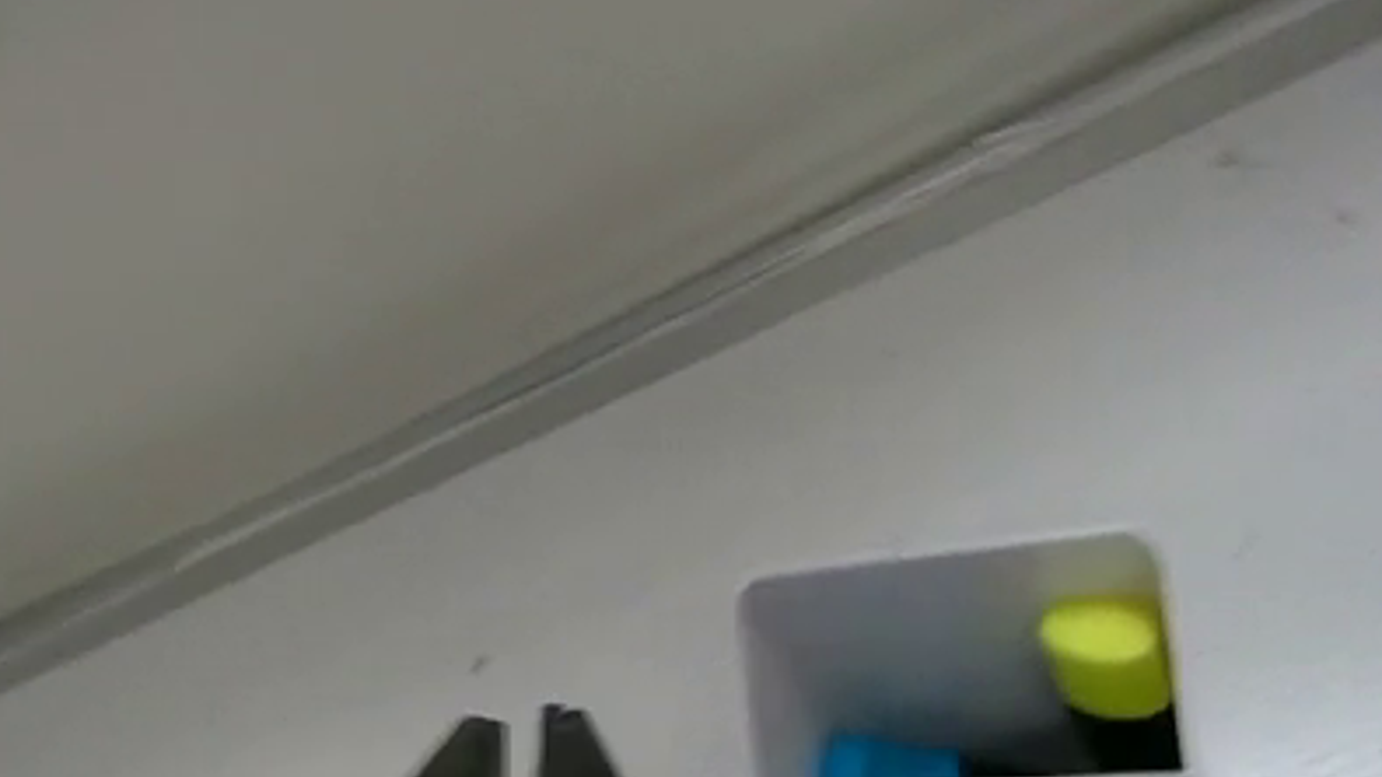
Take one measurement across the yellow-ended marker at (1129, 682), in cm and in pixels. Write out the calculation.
Physical span ≈ 2.5 cm
Edge pixels: (1061, 695), (1171, 675)
Apparent span = √((1171 - 1061)² + (695 - 675)²) = 112 px
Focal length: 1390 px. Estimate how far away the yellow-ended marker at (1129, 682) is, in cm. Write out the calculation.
Depth = focal length · physical span / apparent span = 1390 · 2.5 / 112 = 31.0 cm
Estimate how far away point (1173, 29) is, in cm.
51.4
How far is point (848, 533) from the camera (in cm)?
47.4
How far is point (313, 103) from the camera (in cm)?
45.2
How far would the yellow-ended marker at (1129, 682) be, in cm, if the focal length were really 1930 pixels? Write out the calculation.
Depth = focal length · physical span / apparent span = 1930 · 2.5 / 112 = 43.1 cm
